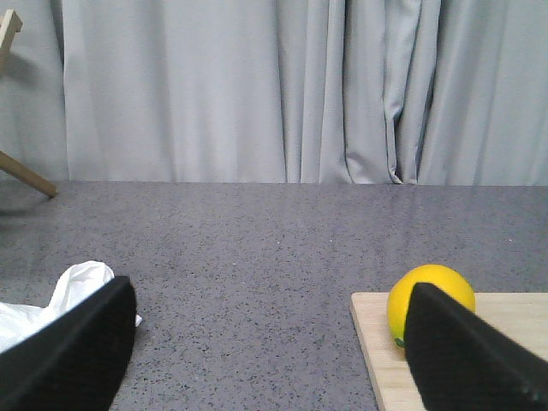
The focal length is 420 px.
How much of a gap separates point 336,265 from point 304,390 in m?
0.19

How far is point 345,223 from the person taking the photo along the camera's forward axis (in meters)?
0.62

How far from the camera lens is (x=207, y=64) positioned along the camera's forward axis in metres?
0.67

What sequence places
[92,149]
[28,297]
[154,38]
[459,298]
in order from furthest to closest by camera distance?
[92,149]
[154,38]
[28,297]
[459,298]

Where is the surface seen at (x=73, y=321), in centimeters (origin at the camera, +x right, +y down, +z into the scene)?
(-4.0, 2.7, 8.6)

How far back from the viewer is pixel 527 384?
7.1 cm

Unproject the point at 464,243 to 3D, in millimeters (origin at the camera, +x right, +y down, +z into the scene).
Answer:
(256, 74, 573)

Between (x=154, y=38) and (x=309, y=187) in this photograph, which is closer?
(x=154, y=38)

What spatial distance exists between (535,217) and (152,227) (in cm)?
57.0

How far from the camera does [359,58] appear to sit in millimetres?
657

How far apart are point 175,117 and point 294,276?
1.187ft

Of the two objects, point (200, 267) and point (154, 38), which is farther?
point (154, 38)

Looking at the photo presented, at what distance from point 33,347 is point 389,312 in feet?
1.09

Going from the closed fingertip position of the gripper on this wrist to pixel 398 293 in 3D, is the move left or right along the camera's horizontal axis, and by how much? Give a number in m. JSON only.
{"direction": "right", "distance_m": 0.107}

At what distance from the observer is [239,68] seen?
0.67m

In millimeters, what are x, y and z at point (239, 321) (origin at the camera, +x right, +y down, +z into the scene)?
(-36, 135, 429)

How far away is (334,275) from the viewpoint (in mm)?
501

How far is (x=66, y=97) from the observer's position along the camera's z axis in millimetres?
674

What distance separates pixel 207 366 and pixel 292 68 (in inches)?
18.81

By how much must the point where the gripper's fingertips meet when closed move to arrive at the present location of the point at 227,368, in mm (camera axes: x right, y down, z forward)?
(-41, 126, 258)

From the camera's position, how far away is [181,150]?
0.73 m

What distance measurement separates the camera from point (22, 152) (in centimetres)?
71.3

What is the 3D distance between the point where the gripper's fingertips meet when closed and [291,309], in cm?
34.3

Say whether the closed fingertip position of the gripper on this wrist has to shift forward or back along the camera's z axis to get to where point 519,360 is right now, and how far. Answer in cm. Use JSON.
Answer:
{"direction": "back", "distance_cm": 3.7}

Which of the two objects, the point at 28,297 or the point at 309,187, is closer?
the point at 28,297

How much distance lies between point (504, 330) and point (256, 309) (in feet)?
0.78

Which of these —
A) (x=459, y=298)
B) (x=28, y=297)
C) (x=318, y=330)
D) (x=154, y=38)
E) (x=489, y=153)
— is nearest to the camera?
(x=459, y=298)
